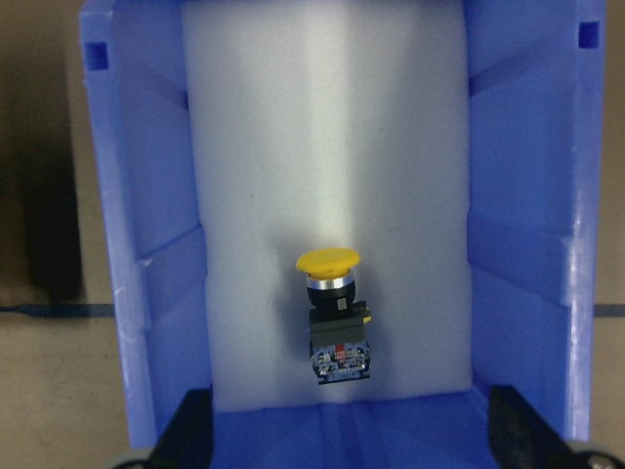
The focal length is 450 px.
[request] What is the depth value of pixel x=218, y=252 in millimeters? Roughly is fine.
[reply] roughly 291 mm
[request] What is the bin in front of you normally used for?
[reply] Holding and storing parts
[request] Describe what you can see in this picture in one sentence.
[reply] A push-button switch with a yellow mushroom-shaped cap lies on the pale lining of a blue plastic bin, with dark gripper fingers at the bottom edge.
[request] Please estimate how far the yellow-capped button located at x=332, y=314 lies from pixel x=473, y=17. (in millimeters) Roughly is fine.
[reply] roughly 193 mm
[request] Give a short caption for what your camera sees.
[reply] Yellow-capped push button in a blue bin
